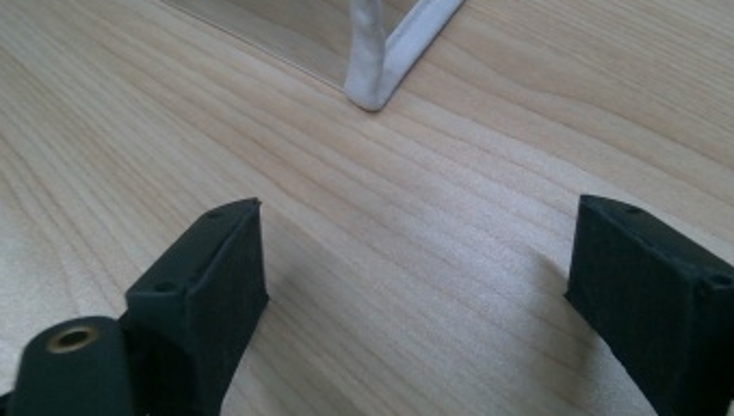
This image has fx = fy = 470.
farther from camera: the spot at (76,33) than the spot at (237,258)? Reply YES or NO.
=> YES
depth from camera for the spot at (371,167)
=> ~4.9 inches
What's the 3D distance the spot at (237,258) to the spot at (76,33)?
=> ~4.7 inches
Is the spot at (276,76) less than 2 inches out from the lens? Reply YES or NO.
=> NO
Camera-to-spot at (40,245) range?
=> ~4.5 inches
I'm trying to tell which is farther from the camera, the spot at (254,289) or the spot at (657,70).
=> the spot at (657,70)
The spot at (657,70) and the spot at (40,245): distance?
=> ~6.9 inches
